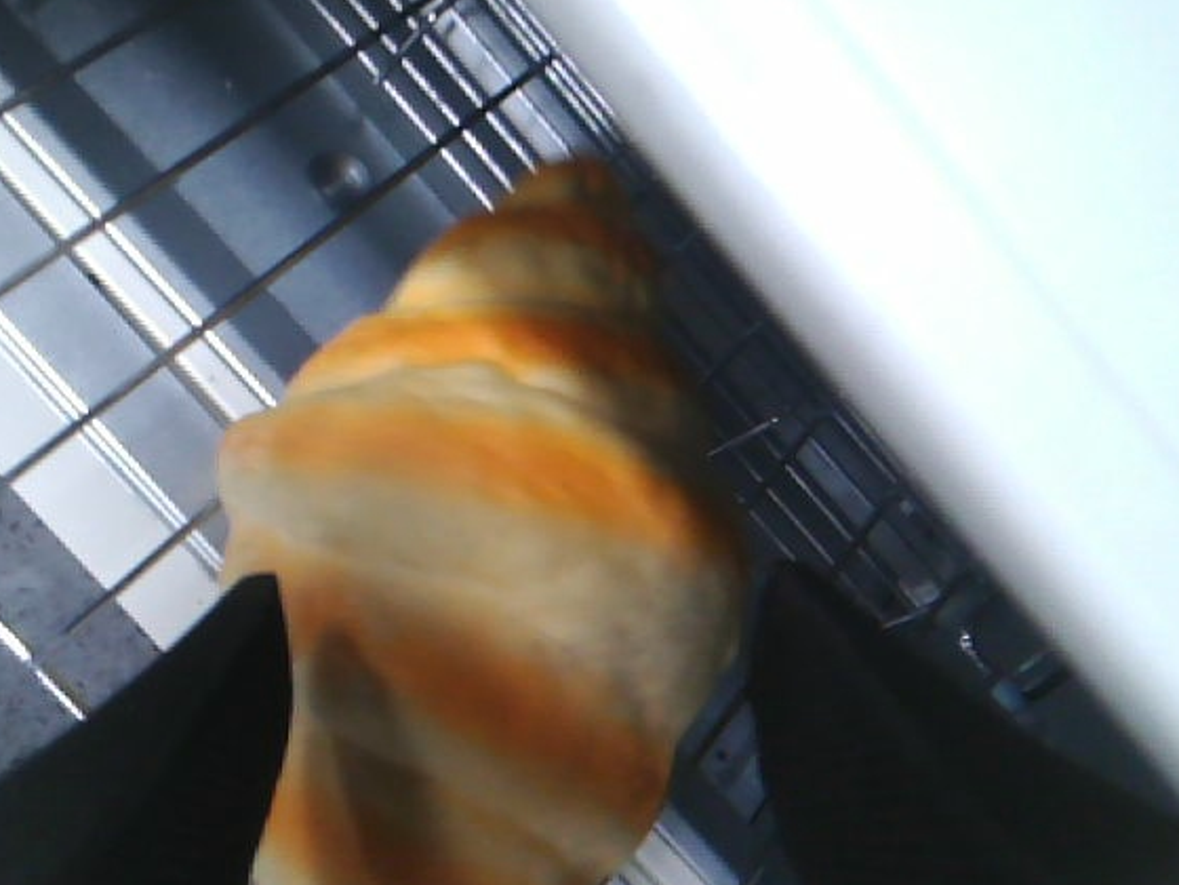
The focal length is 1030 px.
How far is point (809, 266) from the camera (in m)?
0.07
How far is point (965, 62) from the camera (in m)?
0.07
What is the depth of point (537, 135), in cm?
26.1
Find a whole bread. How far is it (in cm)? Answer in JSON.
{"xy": [483, 513], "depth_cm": 12.4}
